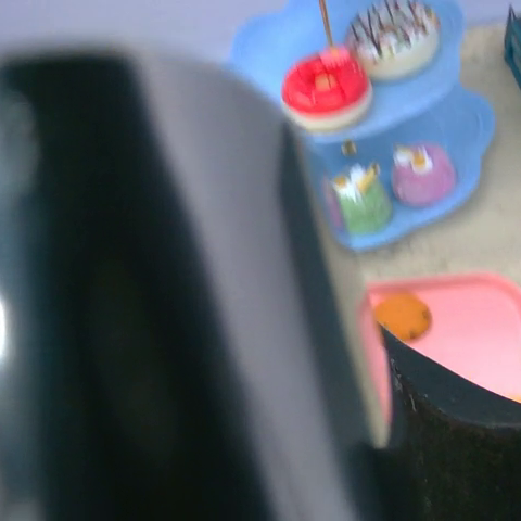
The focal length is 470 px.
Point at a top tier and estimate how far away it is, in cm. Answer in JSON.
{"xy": [280, 37], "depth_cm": 42.6}
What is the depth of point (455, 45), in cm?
35.1
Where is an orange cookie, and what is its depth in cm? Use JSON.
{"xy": [402, 312], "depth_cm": 36.5}
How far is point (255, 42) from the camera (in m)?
0.42
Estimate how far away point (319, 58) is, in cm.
35.4
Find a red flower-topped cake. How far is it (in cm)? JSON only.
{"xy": [328, 86], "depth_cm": 34.3}
